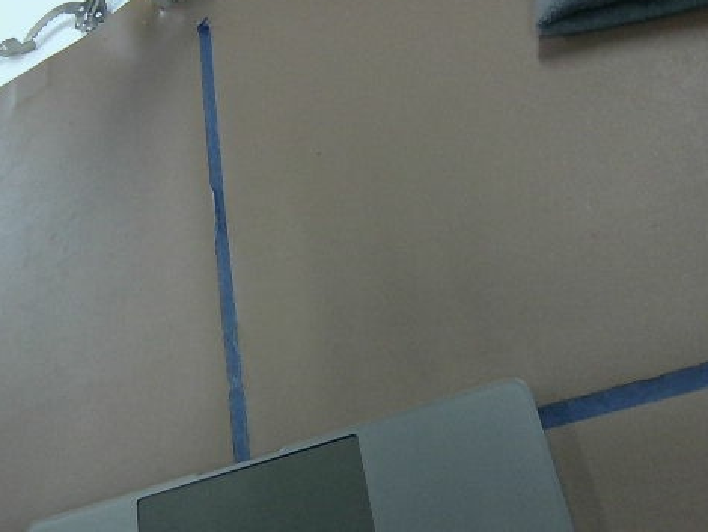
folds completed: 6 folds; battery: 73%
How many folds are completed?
6 folds
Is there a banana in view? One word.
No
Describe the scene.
A brown surface is marked with strips of blue tape. Part of a grey laptop with a dark trackpad is at the bottom, and a folded dark grey cloth is at the top right. A metallic object lies on something white in the top left corner.
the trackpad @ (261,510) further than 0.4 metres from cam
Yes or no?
no
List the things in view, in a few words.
laptop, blue tape, dark grey cloth, metallic object
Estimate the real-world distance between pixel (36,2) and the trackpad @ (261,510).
0.742 metres
